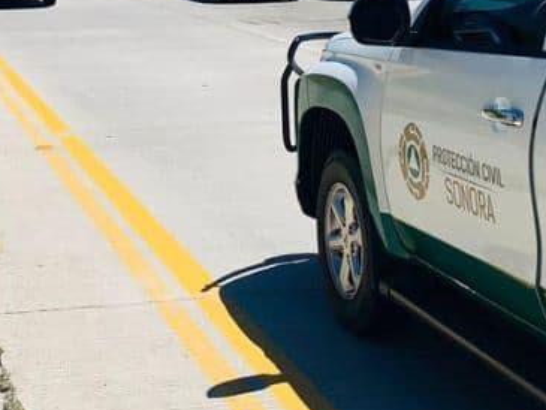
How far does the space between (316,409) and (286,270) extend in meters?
2.08

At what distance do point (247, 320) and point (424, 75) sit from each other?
199 cm

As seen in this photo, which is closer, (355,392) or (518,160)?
(518,160)

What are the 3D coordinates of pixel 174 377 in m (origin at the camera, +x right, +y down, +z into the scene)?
(-0.42, 0.73, 5.98)

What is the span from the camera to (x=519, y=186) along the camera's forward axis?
441cm

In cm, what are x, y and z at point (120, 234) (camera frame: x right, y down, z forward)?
(-93, 18, 850)

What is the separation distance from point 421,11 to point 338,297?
1.63 metres

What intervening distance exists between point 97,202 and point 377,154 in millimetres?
4042

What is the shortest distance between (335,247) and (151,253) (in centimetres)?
192

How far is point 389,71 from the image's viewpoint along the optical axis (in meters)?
5.48

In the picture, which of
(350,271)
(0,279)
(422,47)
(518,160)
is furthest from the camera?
(0,279)

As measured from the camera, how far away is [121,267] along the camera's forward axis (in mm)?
7756

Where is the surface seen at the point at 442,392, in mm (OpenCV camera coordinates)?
(678, 753, 5729)

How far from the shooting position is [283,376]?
596 cm

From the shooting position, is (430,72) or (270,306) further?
(270,306)

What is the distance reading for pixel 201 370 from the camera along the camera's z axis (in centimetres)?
607

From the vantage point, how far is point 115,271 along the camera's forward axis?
25.1 feet

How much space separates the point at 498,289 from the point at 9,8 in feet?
78.4

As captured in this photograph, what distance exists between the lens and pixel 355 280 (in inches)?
244

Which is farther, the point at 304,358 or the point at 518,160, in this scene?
the point at 304,358

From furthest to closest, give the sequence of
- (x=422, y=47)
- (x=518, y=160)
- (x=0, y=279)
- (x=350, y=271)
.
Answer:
(x=0, y=279), (x=350, y=271), (x=422, y=47), (x=518, y=160)

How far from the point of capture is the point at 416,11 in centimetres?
540

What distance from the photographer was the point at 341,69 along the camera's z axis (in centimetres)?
598
